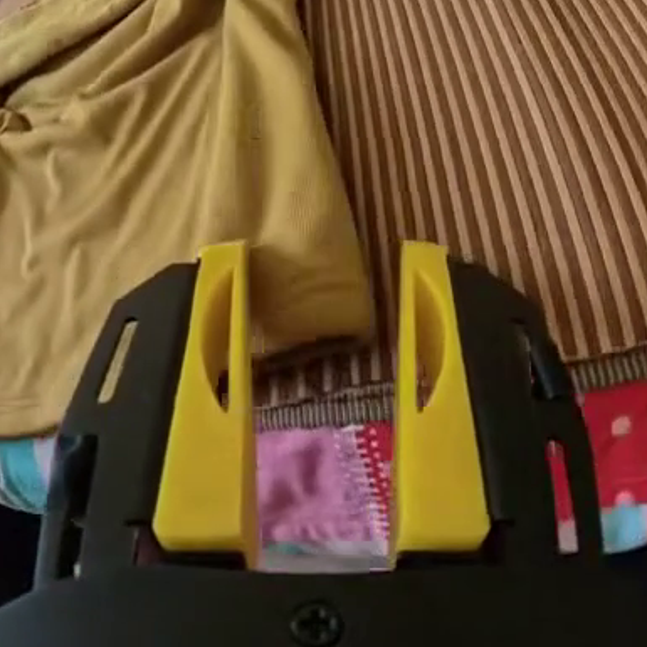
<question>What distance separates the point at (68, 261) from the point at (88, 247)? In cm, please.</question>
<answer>2.1</answer>
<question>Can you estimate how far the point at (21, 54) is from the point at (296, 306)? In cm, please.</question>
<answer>43.8</answer>
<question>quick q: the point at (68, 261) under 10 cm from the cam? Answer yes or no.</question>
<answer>no</answer>
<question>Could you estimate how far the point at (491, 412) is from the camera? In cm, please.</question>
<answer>7.8</answer>
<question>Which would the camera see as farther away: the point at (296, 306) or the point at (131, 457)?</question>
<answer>point at (296, 306)</answer>
